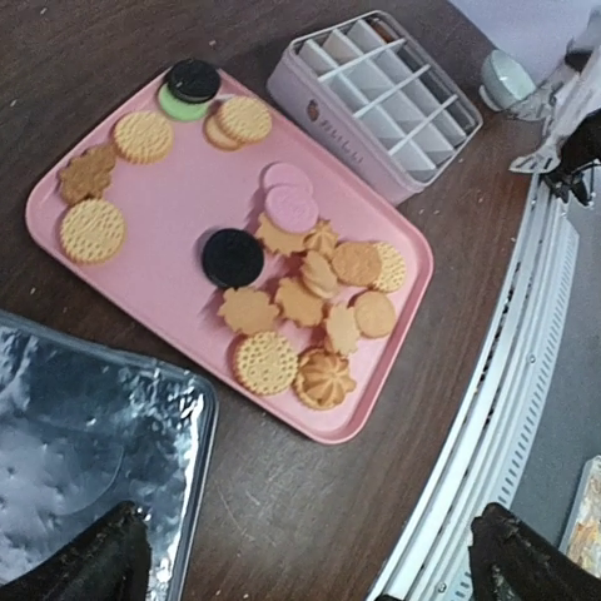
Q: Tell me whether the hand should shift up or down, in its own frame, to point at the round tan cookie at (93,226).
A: In gripper coordinates, the vertical direction toward the round tan cookie at (93,226) is up.
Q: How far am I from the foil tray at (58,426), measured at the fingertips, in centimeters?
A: Around 22.0 centimeters to the foil tray at (58,426).
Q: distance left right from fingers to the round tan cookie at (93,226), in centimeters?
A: That's 15.1 centimeters to the left.
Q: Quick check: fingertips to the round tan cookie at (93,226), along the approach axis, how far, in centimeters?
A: 20.1 centimeters forward.
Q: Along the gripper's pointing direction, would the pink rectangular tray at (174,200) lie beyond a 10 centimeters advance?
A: yes
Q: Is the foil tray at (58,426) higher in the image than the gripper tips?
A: Yes.
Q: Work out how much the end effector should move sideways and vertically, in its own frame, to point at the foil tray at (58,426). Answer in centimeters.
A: Aligning the claw with the foil tray at (58,426) in the end effector's frame takes 16.5 centimeters to the left and 7.9 centimeters down.
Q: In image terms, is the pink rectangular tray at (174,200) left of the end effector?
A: yes
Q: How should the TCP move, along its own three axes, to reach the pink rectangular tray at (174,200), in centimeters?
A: You'd move 10.5 centimeters to the left, 3.9 centimeters up and 24.9 centimeters forward.
